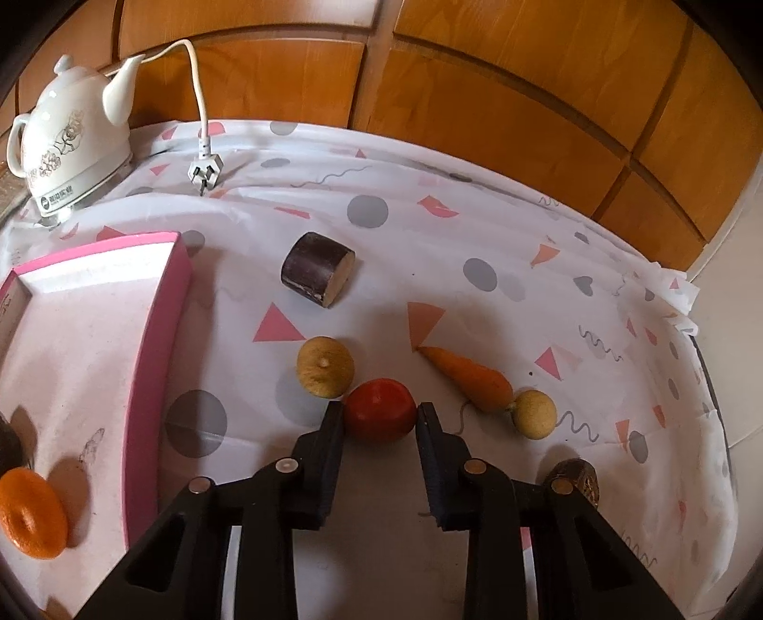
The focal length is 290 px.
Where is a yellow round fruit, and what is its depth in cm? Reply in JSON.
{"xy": [325, 366], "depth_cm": 11.7}
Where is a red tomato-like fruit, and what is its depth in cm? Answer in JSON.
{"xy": [379, 406], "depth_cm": 10.9}
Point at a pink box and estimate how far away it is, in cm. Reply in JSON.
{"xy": [158, 334], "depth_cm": 10.1}
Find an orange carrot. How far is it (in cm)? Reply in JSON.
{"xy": [470, 377], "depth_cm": 14.6}
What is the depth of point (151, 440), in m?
0.085
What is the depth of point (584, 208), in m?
0.336
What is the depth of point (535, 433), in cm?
13.7
